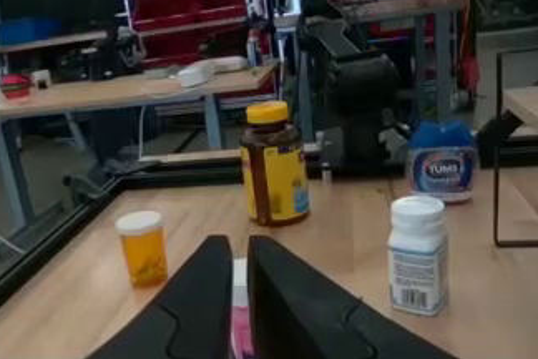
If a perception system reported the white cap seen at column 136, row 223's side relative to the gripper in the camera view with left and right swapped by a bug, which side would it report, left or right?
right
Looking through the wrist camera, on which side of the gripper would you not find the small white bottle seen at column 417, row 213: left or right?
left
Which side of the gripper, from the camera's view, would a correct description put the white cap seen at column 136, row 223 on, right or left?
left
